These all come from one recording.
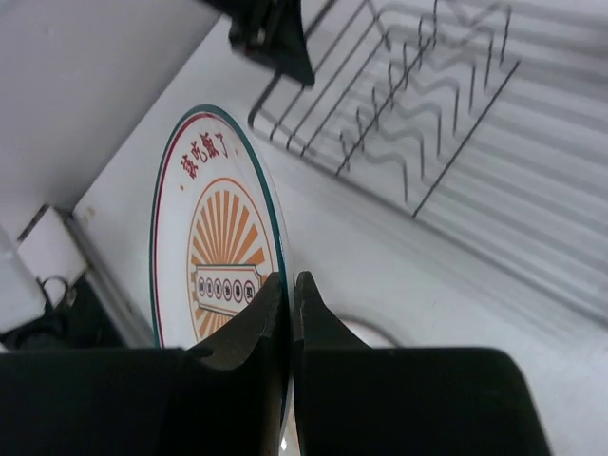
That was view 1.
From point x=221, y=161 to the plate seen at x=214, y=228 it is 4.0 cm.
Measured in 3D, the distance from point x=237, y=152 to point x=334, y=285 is 28.4 cm.
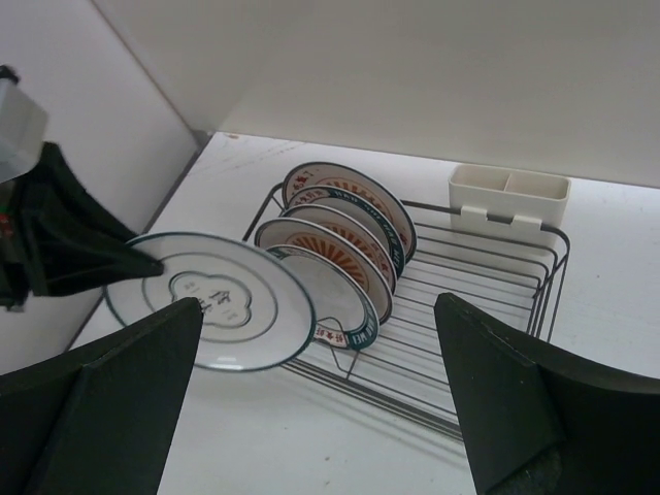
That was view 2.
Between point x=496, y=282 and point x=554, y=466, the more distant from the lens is point x=496, y=282.
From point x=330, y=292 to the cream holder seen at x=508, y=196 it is 22.9 cm.
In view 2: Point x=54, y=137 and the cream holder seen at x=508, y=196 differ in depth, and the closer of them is the cream holder seen at x=508, y=196.
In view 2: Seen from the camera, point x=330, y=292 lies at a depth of 49.5 cm.
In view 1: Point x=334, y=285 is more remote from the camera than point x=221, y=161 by 24.4 cm.
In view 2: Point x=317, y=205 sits 49.1 cm from the camera.
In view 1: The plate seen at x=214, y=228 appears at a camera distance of 21.4 cm.
